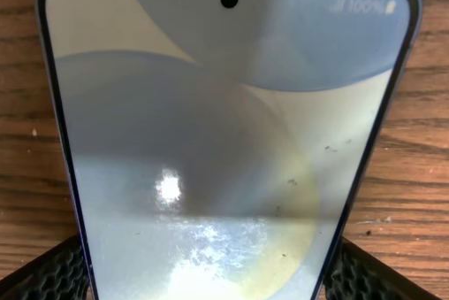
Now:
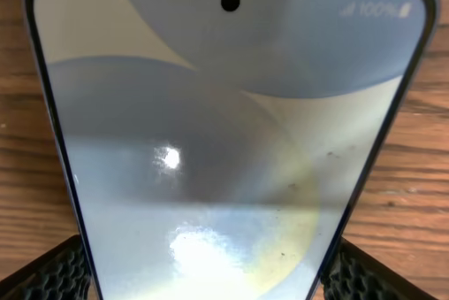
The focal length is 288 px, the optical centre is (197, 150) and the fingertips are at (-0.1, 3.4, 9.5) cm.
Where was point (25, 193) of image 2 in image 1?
[5, 229]
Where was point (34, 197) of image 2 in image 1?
[15, 233]
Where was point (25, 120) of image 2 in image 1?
[6, 159]
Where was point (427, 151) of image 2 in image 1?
[399, 183]
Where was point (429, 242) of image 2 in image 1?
[408, 267]
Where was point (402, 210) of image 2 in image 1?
[380, 238]
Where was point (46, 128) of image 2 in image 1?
[28, 166]
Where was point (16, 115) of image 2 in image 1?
out of view
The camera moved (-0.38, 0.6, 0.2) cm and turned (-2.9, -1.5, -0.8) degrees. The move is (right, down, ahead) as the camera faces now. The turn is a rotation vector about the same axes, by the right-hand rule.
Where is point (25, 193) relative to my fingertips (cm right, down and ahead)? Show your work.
Match in image 1: (5, 229)
Lens distortion: small
With the camera's turn undone = (5, 229) rotated by (2.9, 1.5, 0.8) degrees = (17, 210)
Parallax in y = 210 − 193 = 17 px
Pixels from centre = 210 − 150 = 60 px
Depth = (focal length × move down − pixels from centre × move ahead) / parallax = (288 × 0.6 − 60 × 0.2) / 17 = (172.8 − 12) / 17 = 160.8 / 17 = 9.5 cm
Right of the camera = (x − centre x) × depth / focal length = (25 − 197) × 9.5 / 288 = -5.7 cm
Down from the camera = (y − centre y) × depth / focal length = (193 − 150) × 9.5 / 288 = 1.4 cm
Offset = (right, down, depth) − fingertips = (-5.7, 1.4, 9.5) − (-0.1, 3.4, 9.5) = (-5.6, -2.0, 0.0) cm
Is that point where the fingertips would close? no
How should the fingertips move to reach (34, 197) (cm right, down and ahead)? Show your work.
Match in image 1: (15, 233)
Lens distortion: small
With the camera's turn undone = (15, 233) rotated by (2.9, 1.5, 0.8) degrees = (27, 214)
Parallax in y = 214 − 197 = 17 px
Pixels from centre = 214 − 150 = 64 px
Depth = (focal length × move down − pixels from centre × move ahead) / parallax = (288 × 0.6 − 64 × 0.2) / 17 = (172.8 − 12.8) / 17 = 160 / 17 = 9.4 cm
Right of the camera = (x − centre x) × depth / focal length = (34 − 197) × 9.4 / 288 = -5.3 cm
Down from the camera = (y − centre y) × depth / focal length = (197 − 150) × 9.4 / 288 = 1.5 cm
Offset = (right, down, depth) − fingertips = (-5.3, 1.5, 9.4) − (-0.1, 3.4, 9.5) = (-5.2, -1.9, -0.1) cm
Is that point where the fingertips would close? no
